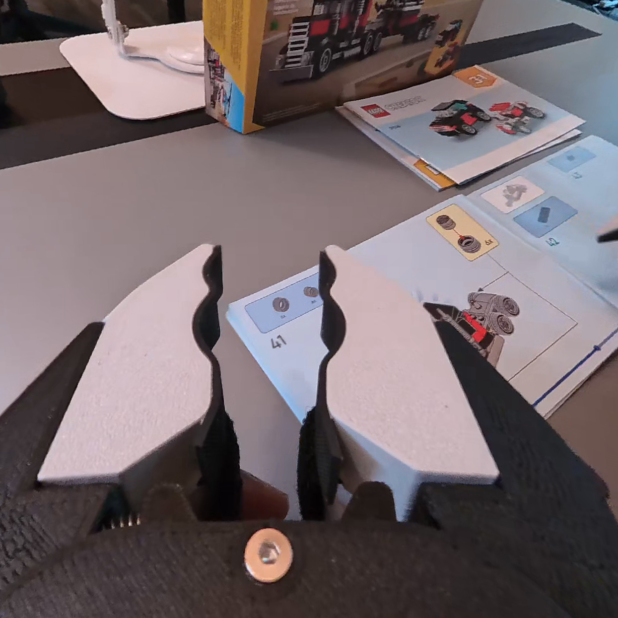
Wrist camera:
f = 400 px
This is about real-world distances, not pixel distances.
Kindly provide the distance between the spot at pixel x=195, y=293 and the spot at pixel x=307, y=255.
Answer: 14.1 centimetres.
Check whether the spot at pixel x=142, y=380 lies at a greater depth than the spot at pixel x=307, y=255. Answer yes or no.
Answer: No.
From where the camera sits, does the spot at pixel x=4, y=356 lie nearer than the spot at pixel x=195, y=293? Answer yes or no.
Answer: No.
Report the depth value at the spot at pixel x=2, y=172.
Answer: 23.2 centimetres.
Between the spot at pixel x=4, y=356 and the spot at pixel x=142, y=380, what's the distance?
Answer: 13.9 centimetres.
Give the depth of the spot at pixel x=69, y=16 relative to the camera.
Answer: 188.2 centimetres.
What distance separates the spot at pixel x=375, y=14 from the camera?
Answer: 29.5 centimetres.
